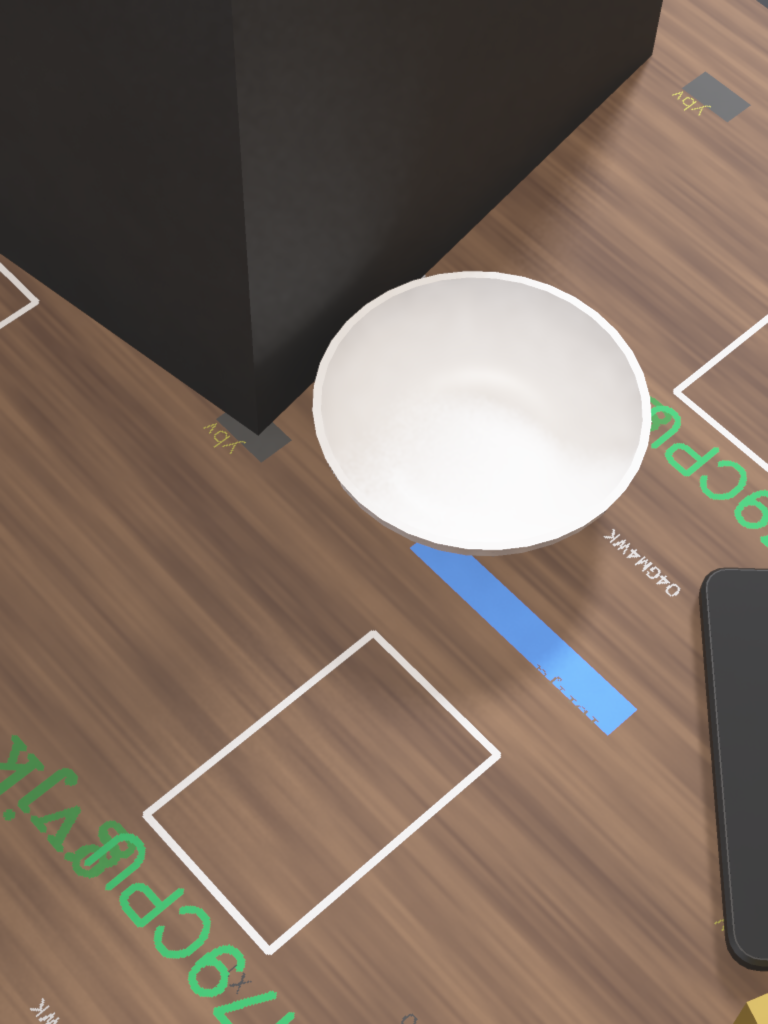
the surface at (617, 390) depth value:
68.6 centimeters
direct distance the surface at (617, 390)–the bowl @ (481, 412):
5.2 centimeters
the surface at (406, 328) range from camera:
70.2 centimeters
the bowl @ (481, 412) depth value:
70.0 centimeters
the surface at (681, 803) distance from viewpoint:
62.3 centimeters
